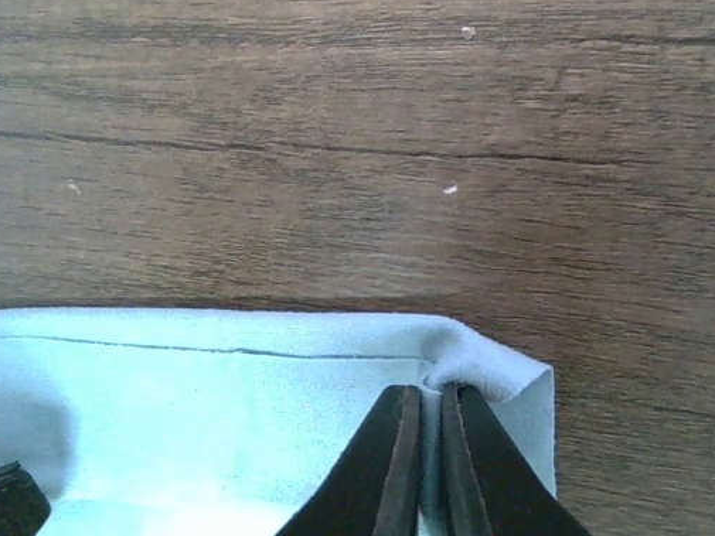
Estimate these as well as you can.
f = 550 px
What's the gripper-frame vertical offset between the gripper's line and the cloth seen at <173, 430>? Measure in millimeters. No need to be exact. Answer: Down by 17 mm
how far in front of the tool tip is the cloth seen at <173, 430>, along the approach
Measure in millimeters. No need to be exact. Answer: About 12 mm
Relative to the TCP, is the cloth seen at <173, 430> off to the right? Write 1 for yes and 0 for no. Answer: 0
